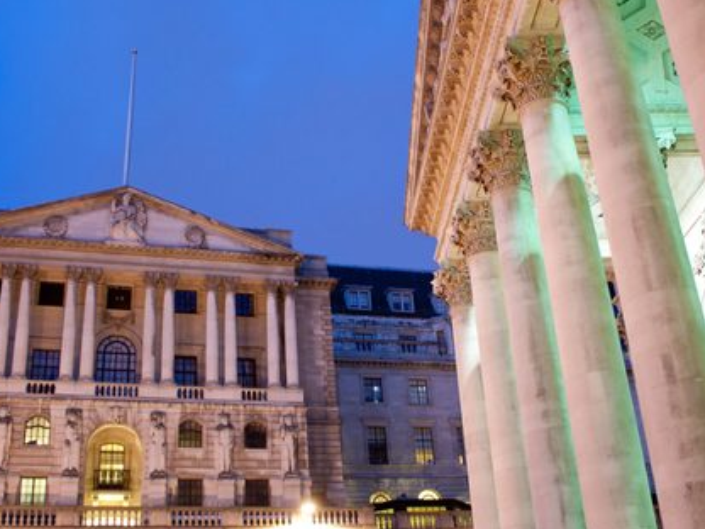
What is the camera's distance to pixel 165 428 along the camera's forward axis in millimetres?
55757

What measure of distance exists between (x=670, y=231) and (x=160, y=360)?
160 feet

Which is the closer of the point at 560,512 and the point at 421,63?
the point at 560,512

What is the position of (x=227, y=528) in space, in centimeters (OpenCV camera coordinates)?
(-676, 1432, 4863)

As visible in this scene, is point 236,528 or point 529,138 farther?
point 236,528

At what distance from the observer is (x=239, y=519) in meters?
49.7

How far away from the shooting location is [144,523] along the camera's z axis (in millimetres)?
49403

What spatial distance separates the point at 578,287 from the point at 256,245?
48.4m

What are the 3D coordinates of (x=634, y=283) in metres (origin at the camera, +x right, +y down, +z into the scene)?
(4.40, 0.30, 13.80)

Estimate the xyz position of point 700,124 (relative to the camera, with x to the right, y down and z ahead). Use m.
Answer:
(4.55, -1.83, 11.58)

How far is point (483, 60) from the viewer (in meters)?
23.7

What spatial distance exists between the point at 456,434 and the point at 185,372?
74.0ft

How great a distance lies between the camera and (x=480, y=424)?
28433mm

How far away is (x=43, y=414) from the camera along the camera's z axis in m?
54.8

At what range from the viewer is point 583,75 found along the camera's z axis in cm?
1590

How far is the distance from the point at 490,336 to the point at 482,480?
535cm

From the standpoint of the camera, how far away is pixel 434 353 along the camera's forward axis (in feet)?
246

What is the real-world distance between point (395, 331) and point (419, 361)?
6.06 m

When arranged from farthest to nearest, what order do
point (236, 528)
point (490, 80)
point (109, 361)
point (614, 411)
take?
point (109, 361), point (236, 528), point (490, 80), point (614, 411)

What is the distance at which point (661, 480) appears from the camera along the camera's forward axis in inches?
504

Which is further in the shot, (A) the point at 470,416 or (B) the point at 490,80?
(A) the point at 470,416

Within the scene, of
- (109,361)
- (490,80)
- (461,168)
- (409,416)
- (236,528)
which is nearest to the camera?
(490,80)

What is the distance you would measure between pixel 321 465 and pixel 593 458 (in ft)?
151
